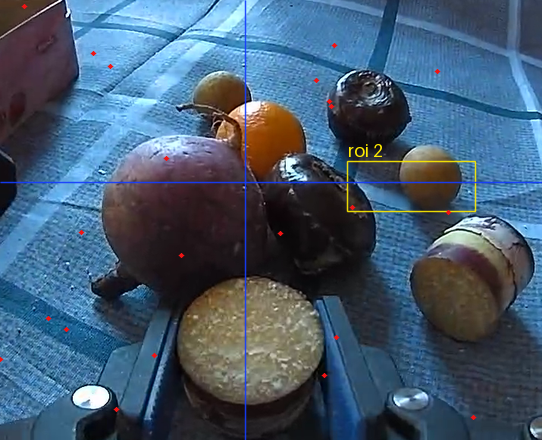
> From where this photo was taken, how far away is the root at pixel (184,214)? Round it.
5 inches.
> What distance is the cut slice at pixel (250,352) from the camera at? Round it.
4 inches.
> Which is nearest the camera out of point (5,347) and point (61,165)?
Point (5,347).
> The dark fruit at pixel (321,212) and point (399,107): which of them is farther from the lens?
Point (399,107).
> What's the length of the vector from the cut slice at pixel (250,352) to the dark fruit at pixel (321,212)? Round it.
2 inches.
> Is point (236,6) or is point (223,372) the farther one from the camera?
Point (236,6).
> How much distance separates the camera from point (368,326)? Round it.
6 inches.
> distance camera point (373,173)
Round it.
8 inches.
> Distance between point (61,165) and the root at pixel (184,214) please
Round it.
4 inches.
